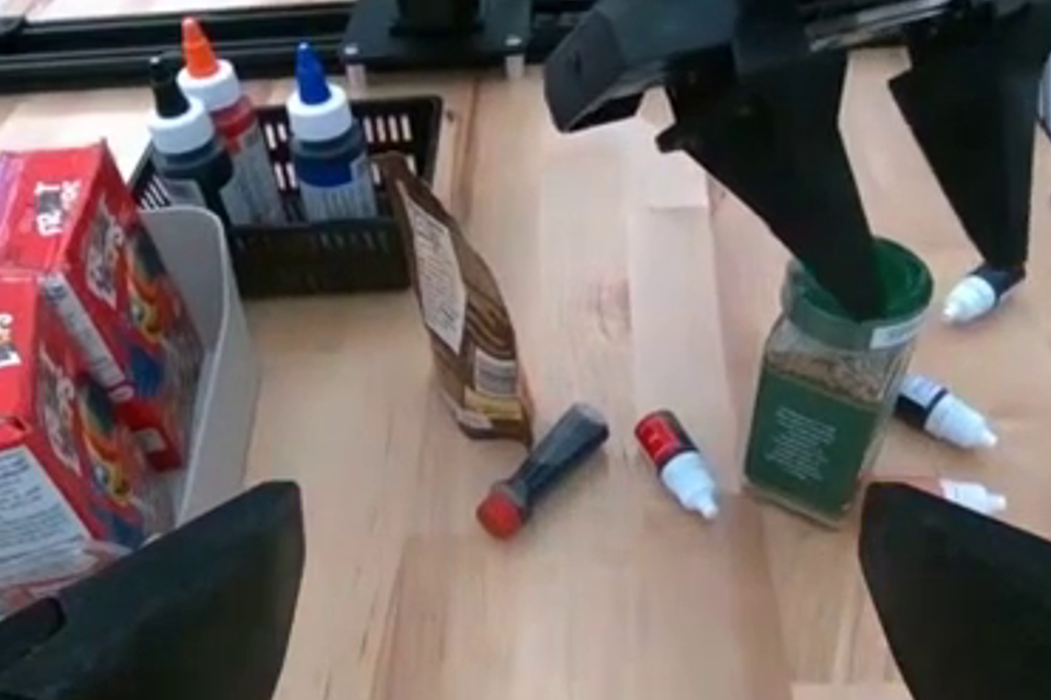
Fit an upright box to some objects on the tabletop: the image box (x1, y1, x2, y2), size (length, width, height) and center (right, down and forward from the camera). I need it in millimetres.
brown snack bag: [377, 153, 533, 445]; [71, 24, 97]; [-29, -6, 371] mm
black tube with red cap: [476, 402, 609, 538]; [66, 17, 17]; [8, 51, 369] mm

